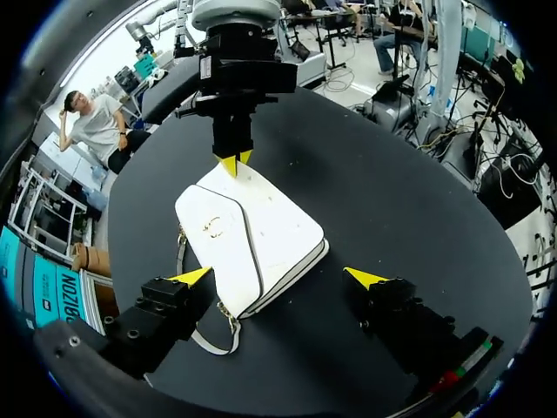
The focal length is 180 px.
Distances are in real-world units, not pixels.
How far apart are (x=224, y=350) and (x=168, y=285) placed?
0.20 meters

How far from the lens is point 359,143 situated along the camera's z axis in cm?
26.1

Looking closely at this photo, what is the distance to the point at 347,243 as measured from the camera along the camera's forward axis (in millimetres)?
209

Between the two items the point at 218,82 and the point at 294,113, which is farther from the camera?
the point at 294,113

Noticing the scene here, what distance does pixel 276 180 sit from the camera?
0.28 metres

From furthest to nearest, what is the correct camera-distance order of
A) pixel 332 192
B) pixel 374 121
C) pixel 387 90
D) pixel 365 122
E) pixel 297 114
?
pixel 374 121 → pixel 387 90 → pixel 297 114 → pixel 365 122 → pixel 332 192

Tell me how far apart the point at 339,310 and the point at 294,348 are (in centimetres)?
7.2

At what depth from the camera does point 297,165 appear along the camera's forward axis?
0.28 m

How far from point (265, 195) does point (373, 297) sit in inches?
6.47

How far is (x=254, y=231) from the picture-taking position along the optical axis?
0.20 meters

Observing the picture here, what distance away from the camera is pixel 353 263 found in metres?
0.20

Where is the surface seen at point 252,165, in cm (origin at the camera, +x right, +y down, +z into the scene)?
(-4.3, -7.1, 30.3)

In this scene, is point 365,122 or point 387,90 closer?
point 365,122

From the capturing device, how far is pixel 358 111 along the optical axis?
4.179ft

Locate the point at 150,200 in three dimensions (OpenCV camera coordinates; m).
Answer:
(-0.308, -0.016, 0.366)

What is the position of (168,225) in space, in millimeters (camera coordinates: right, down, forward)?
(-212, 34, 311)

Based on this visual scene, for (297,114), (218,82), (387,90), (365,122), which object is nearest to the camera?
(218,82)

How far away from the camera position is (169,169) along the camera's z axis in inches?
15.24

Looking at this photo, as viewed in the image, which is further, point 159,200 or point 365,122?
point 159,200

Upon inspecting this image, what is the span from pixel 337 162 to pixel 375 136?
8.9cm

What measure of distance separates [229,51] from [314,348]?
0.32 meters

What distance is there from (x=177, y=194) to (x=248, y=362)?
0.32 metres

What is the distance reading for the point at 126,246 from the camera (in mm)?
337
